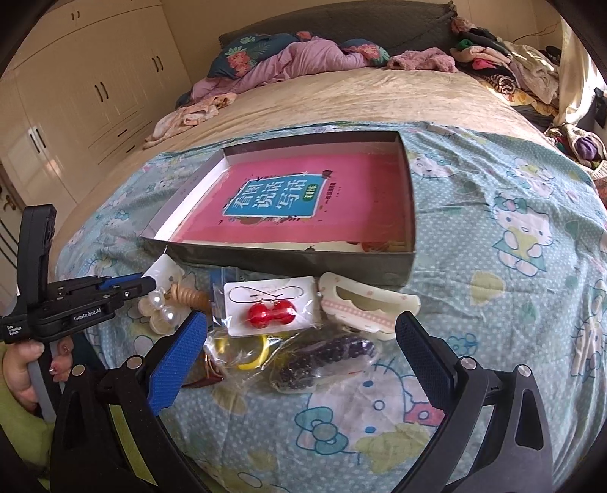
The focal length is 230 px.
Q1. Estimate the real-world distance between the scalloped cream card located at column 364, row 307 and the shallow box located at column 288, row 266. I need it in centimetres. Digits only.
A1. 6.9

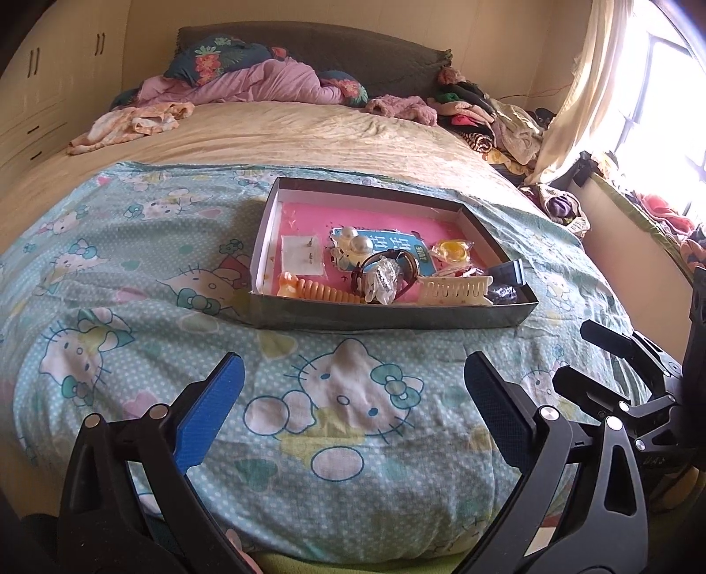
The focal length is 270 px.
Q2. Estimate the real-world distance between the Hello Kitty blanket located at column 344, row 398 and the orange hair clip located at column 318, row 289. I need it in centimetres. Digits only.
A2. 9.4

